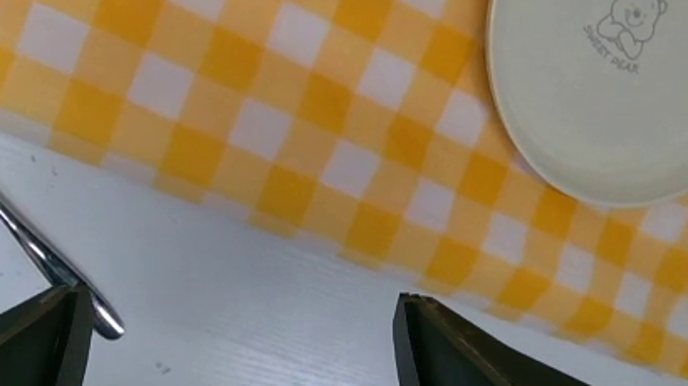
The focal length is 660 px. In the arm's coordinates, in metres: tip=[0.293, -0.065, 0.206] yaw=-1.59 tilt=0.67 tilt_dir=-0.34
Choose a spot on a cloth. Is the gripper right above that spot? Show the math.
Cloth: pixel (234, 9)
Where the gripper would land: (165, 175)
Error right in the picture ≈ 0.035 m
Error up in the picture ≈ 0.078 m
Picture right, in the arm's axes = (cos(yaw), sin(yaw)) = (cos(-1.59), sin(-1.59)) = (-0.019, -1.000)
Picture up, in the arm's axes = (-sin(yaw), cos(yaw)) = (1.000, -0.019)
Move = error right × picture right + error up × picture up = 0.035 × (-0.019, -1.000) + 0.078 × (1.000, -0.019) = (0.077, -0.036) m
Goal = tip + move = (0.293, -0.065) + (0.077, -0.036) = (0.370, -0.101) m
Distance to move = √(0.077² + (-0.036)²) = 0.085 m
Lined up (within 0.02 m)? 0.085 ≥ 0.02, so no
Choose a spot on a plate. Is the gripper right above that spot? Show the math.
Plate: pixel (643, 37)
Where the gripper would land: (165, 175)
Error right in the picture ≈ 0.265 m
Error up in the picture ≈ 0.068 m
Picture right, in the arm's axes = (cos(yaw), sin(yaw)) = (cos(-1.59), sin(-1.59)) = (-0.019, -1.000)
Picture up, in the arm's axes = (-sin(yaw), cos(yaw)) = (1.000, -0.019)
Move = error right × picture right + error up × picture up = 0.265 × (-0.019, -1.000) + 0.068 × (1.000, -0.019) = (0.063, -0.266) m
Goal = tip + move = (0.293, -0.065) + (0.063, -0.266) = (0.356, -0.331) m
Distance to move = √(0.063² + (-0.266)²) = 0.273 m
Lined up (within 0.02 m)? 0.273 ≥ 0.02, so no
